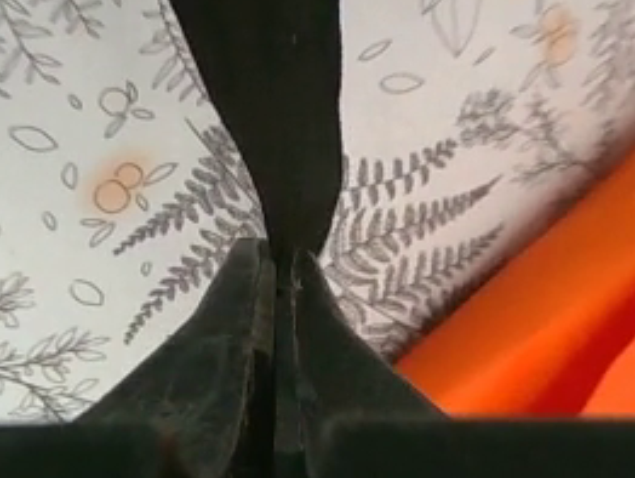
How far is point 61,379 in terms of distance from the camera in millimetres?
239

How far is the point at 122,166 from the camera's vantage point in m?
0.213

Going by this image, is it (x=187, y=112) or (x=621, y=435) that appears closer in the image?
(x=621, y=435)

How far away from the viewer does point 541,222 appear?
0.957ft

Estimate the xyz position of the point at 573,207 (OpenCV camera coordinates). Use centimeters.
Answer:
(7.8, -1.0, 29.4)

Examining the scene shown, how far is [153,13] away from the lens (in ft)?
0.642

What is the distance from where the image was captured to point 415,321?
29.0 centimetres

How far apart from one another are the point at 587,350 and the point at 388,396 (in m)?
0.196

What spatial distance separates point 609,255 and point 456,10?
82mm

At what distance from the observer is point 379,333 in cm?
28.5

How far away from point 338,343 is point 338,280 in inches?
6.39

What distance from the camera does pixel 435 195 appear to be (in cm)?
26.4

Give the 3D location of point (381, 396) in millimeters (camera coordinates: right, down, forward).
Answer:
(6, 14, 88)

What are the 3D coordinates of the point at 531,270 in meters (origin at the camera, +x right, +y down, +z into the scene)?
(0.061, 0.008, 0.276)

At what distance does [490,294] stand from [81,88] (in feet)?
0.456

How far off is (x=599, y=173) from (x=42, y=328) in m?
0.170

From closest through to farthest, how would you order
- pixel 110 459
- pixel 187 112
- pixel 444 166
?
pixel 110 459
pixel 187 112
pixel 444 166

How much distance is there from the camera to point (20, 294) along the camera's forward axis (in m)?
0.219

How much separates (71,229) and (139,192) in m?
0.018

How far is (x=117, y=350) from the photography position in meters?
0.243

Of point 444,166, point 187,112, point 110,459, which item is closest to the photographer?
point 110,459
